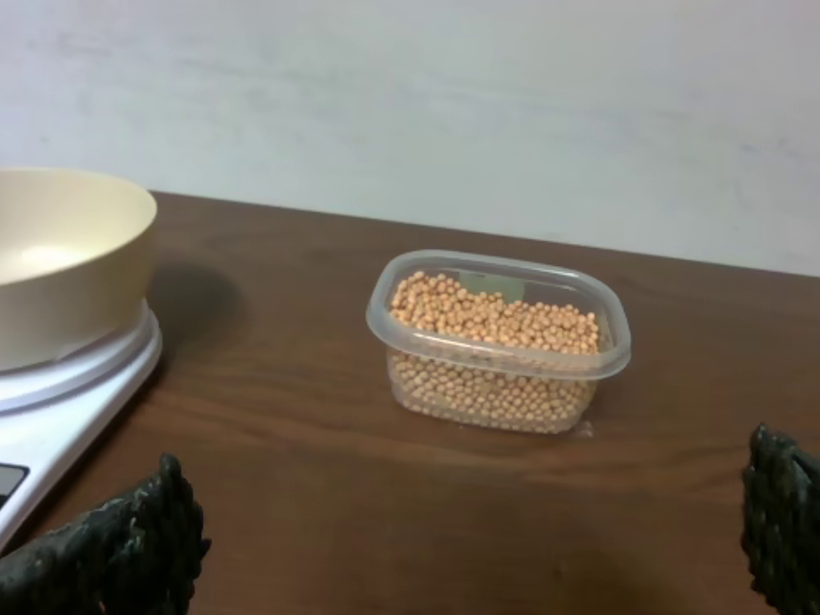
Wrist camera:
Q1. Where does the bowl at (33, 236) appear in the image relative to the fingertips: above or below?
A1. above

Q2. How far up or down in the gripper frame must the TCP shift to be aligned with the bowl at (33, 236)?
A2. down by 41 mm

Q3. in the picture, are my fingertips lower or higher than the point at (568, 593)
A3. higher

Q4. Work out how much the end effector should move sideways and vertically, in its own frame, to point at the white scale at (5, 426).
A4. left by 231 mm, then down by 102 mm

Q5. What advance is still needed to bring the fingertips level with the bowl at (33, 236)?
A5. 282 mm

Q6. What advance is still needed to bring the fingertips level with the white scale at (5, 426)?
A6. 157 mm

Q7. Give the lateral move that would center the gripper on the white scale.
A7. left by 231 mm

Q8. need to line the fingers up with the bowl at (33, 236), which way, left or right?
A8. left

